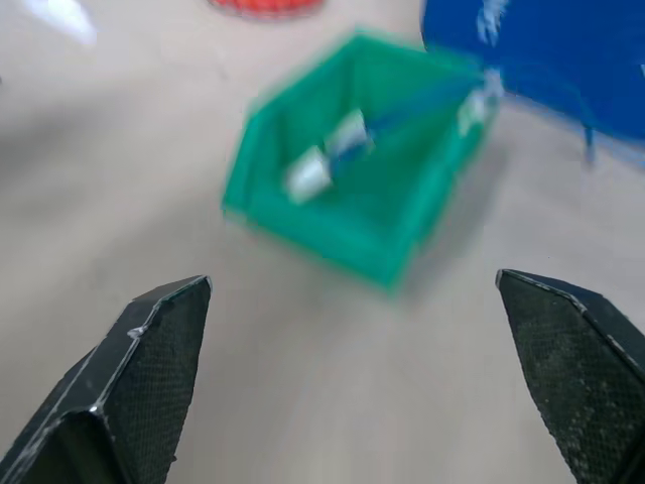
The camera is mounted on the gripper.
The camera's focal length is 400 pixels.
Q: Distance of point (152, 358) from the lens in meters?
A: About 0.069 metres from the camera.
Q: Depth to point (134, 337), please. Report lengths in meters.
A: It's roughly 0.066 metres from the lens.
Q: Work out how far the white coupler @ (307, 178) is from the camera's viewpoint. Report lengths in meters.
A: 0.268 metres from the camera.
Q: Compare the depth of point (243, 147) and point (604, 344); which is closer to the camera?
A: Point (604, 344) is the nearer one.
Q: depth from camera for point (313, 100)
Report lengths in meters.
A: It's roughly 0.268 metres from the lens.
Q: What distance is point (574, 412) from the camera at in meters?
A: That's 0.072 metres.
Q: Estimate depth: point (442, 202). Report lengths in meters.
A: Roughly 0.225 metres from the viewpoint.
